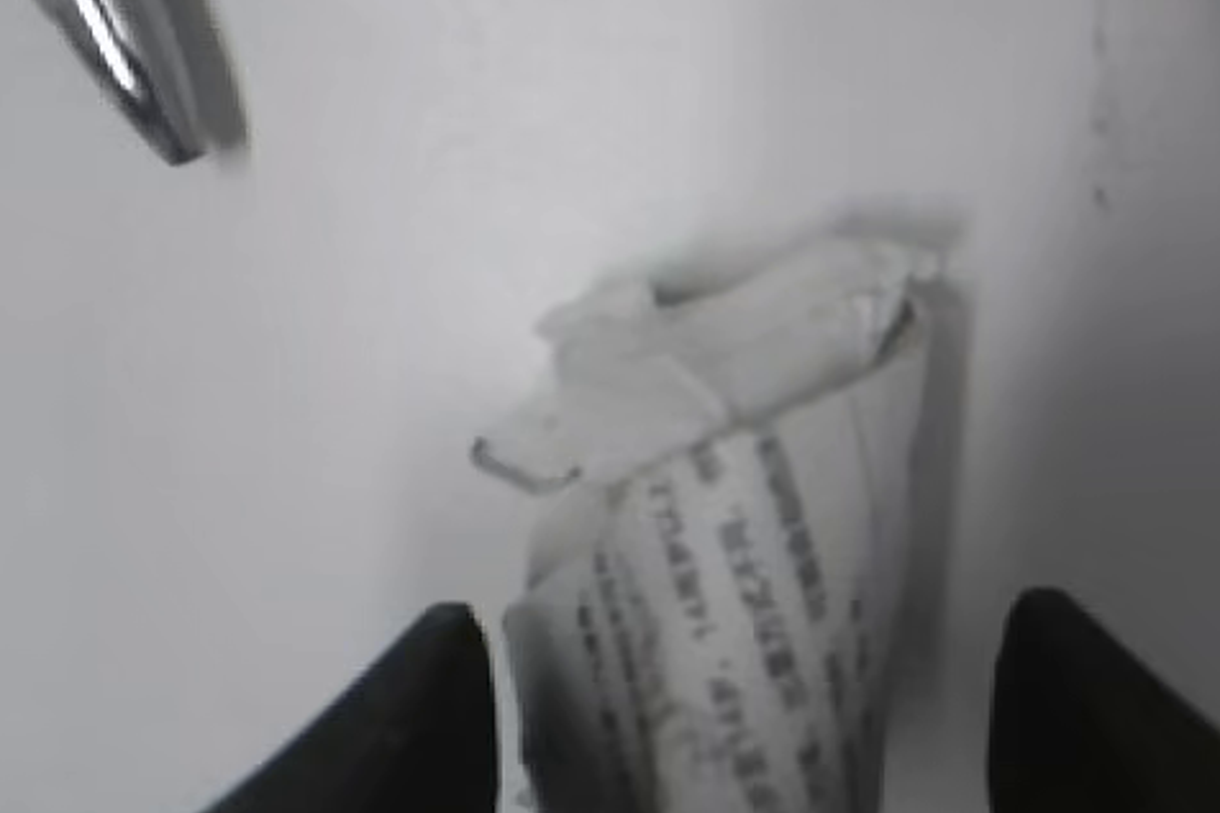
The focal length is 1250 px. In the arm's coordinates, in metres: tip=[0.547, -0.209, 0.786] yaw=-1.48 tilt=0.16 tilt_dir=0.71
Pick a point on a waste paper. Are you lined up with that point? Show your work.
Waste paper: at (706, 711)
Going straight down, the gripper lands at: (745, 693)
Offset right in the picture ≈ -0.001 m
Offset up in the picture ≈ 0.015 m
Picture right, in the arm's axes = (cos(yaw), sin(yaw)) = (cos(-1.48), sin(-1.48)) = (0.091, -0.996)
Picture up, in the arm's axes = (-sin(yaw), cos(yaw)) = (0.996, 0.091)
Move = offset right * picture right + offset up * picture up = -0.001 * (0.091, -0.996) + 0.015 * (0.996, 0.091) = (0.015, 0.002) m
Target = tip + move = (0.547, -0.209) + (0.015, 0.002) = (0.562, -0.207) m
Distance to move = sqrt(0.015^2 + 0.002^2) = 0.015 m
Lined up (within 0.02 m)? 0.015 < 0.02, so yes
